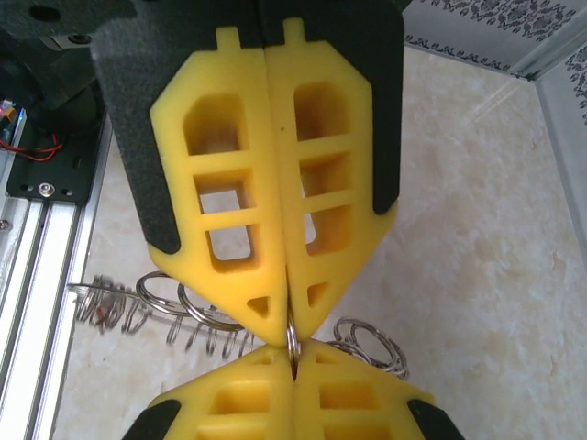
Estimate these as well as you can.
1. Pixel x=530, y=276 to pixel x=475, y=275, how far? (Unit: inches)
~4.0 inches
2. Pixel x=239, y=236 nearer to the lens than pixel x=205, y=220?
No
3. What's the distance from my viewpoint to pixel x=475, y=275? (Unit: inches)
It's 19.5 inches away.
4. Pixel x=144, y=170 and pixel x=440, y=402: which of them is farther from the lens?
The more distant is pixel x=440, y=402.
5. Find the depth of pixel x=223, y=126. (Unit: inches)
Its depth is about 2.9 inches.
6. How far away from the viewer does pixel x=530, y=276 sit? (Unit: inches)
It's roughly 20.7 inches from the lens.
